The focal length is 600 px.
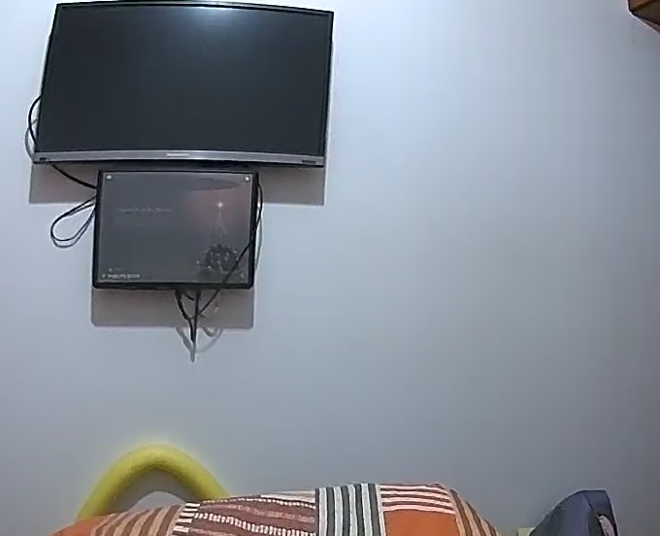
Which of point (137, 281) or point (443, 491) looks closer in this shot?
point (443, 491)

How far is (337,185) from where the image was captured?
5.161 feet

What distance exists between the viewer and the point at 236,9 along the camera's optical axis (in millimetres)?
1456

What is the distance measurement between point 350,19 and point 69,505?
1520 millimetres

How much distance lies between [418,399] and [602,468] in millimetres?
734

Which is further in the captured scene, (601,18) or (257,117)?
(601,18)

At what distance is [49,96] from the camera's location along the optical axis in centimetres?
134.4

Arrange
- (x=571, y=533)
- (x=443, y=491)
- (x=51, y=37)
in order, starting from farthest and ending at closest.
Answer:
(x=571, y=533) > (x=51, y=37) > (x=443, y=491)

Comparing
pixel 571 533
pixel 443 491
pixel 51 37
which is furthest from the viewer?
pixel 571 533

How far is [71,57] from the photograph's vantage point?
1.357m

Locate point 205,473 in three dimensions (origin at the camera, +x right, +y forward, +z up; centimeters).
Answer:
(-32.9, 145.9, -52.0)

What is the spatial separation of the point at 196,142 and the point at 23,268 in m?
0.536

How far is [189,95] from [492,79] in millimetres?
863

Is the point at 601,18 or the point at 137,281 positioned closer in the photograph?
the point at 137,281

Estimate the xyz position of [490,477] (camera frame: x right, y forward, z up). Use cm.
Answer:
(48.3, 165.8, -61.3)

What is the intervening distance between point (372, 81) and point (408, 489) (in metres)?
1.112

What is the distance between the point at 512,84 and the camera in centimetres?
169.8

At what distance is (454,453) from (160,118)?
1212mm

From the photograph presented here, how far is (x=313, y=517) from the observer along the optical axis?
2.690ft

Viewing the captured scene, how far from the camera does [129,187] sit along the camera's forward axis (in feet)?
4.535

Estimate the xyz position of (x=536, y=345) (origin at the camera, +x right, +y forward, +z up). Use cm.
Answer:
(61.3, 169.5, -21.4)

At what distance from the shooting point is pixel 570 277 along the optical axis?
1726 millimetres

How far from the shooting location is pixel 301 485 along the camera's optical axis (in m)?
1.530
